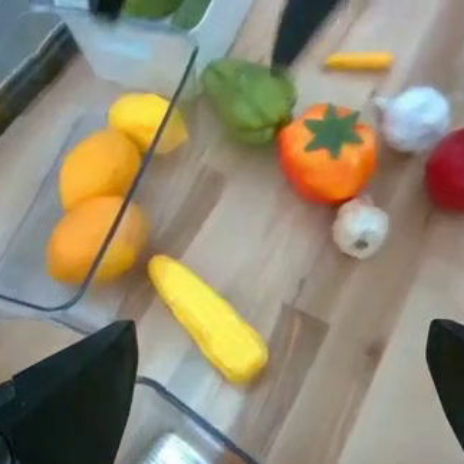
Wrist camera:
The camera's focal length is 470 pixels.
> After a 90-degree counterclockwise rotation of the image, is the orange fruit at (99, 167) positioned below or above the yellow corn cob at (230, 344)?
below
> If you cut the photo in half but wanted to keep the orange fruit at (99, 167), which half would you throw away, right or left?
right
